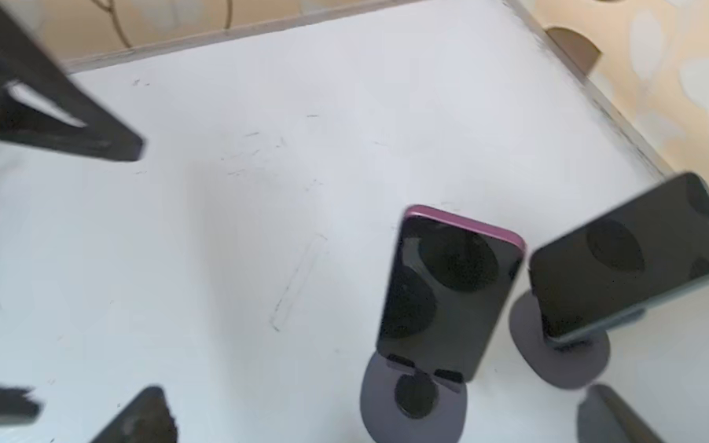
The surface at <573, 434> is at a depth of 44.1 cm.
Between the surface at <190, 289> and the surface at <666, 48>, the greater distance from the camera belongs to the surface at <666, 48>.
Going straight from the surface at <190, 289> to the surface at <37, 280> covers 12.7 cm.
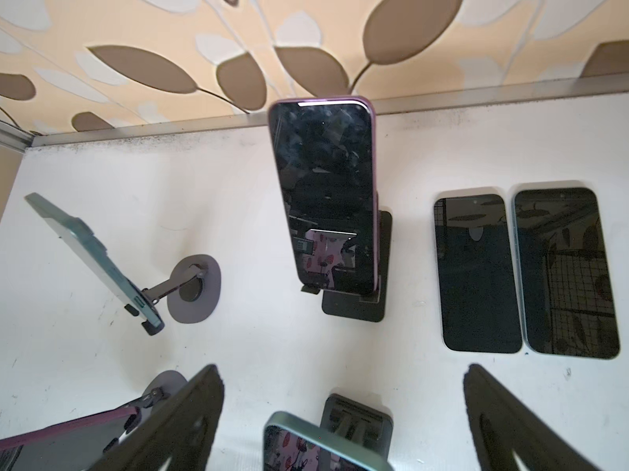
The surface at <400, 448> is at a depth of 25.2 cm.
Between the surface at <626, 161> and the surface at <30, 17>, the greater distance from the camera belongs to the surface at <30, 17>.
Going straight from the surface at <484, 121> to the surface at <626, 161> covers 13.8 cm.
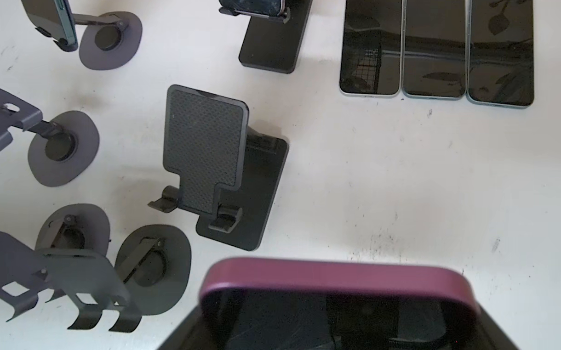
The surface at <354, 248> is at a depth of 31.6 cm.
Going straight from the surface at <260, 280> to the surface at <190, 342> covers 2.1 cm.
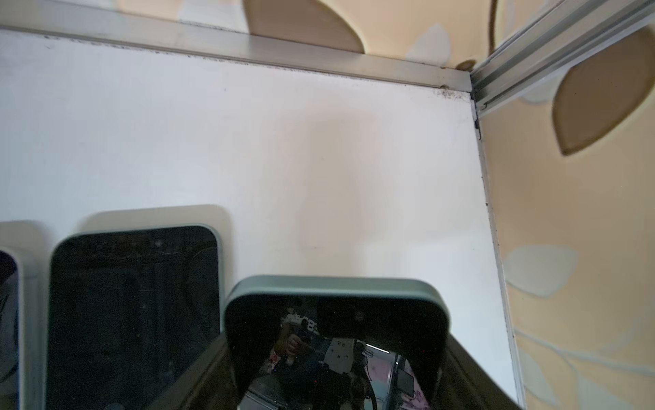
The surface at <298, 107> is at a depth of 16.2 cm.
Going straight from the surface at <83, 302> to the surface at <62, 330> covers 1.2 cm.
